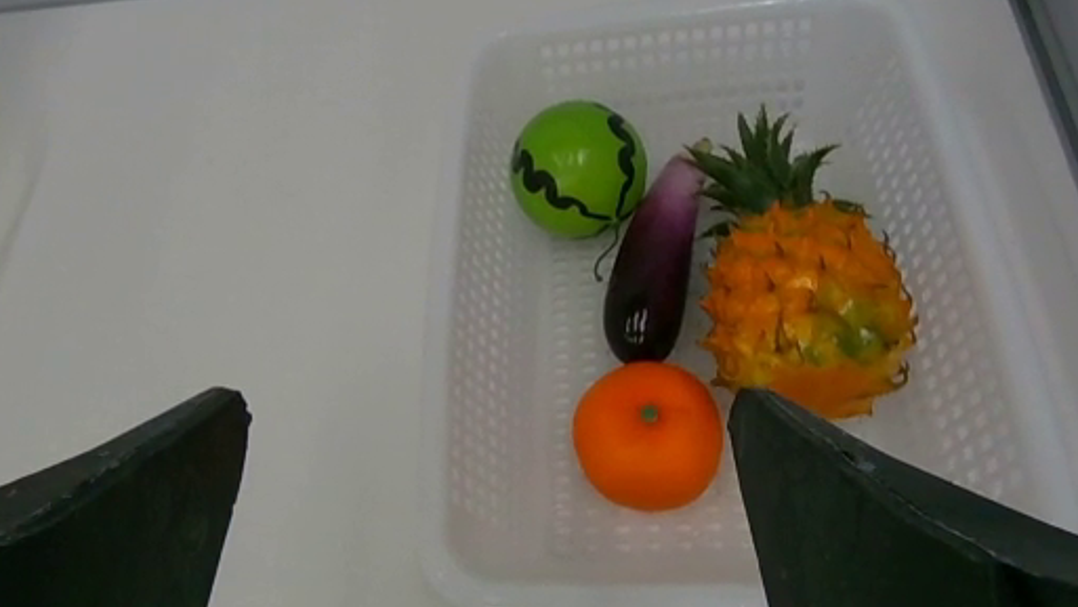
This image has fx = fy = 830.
Operator: If the image were rotated a full 360 degrees, which side would the orange pineapple be on, left or right?
Robot: right
Operator: Which of the small orange at (648, 440) or the purple eggplant leaves more empty space between itself and the top of the image?
Robot: the small orange
Operator: If a scanner read this picture from top to bottom, which of the purple eggplant or the green ball would get scanned first?
Robot: the green ball
Operator: If the gripper drifted off the green ball and ended up over the orange pineapple, which way did it drift, left or right?
Robot: right
